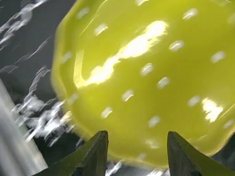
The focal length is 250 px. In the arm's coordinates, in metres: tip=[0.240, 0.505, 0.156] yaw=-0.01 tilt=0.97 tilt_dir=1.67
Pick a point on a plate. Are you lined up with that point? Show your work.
Plate: pixel (162, 59)
Spot straight below the gripper: (153, 133)
Offset right in the image ≈ 0.011 m
Offset up in the image ≈ 0.071 m
Image right, in the arm's axes = (cos(yaw), sin(yaw)) = (cos(-0.01), sin(-0.01)) = (1.000, -0.010)
Image up, in the arm's axes = (-sin(yaw), cos(yaw)) = (0.010, 1.000)
Move = offset right × image right + offset up × image up = 0.011 × (1.000, -0.010) + 0.071 × (0.010, 1.000) = (0.012, 0.071) m
Goal = tip + move = (0.240, 0.505) + (0.012, 0.071) = (0.252, 0.576) m
Length of the move = √(0.012² + 0.071²) = 0.072 m
Lined up (within 0.02 m)? 0.072 ≥ 0.02, so no
